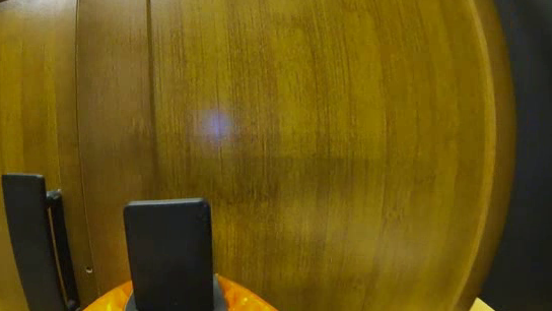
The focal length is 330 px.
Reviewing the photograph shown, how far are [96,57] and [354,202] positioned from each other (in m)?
0.18

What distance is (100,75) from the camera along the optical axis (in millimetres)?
143

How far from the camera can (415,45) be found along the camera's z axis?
199 millimetres

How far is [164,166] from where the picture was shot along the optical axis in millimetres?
166

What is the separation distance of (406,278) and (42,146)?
29.2 cm

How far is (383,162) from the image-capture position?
0.662 feet

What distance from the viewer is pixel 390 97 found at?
19.8 cm

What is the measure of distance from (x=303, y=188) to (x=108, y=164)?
11.3 cm

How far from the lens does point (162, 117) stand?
16.3 cm

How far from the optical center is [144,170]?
158mm

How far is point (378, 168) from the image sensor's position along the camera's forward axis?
20.2 cm

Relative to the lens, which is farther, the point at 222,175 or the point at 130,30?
the point at 222,175

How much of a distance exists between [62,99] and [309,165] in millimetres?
167

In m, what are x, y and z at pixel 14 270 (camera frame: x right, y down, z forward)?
(-0.206, 0.117, 0.191)

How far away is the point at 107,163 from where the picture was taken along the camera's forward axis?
15.0cm

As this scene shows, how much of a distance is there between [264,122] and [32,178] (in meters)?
0.14

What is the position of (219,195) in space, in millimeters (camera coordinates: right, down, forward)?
(-31, 26, 181)

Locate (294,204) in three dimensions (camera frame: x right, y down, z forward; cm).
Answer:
(1.2, 3.3, 19.5)

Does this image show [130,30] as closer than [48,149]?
Yes

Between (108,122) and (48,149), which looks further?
(48,149)

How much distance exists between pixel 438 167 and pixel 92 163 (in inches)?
8.74
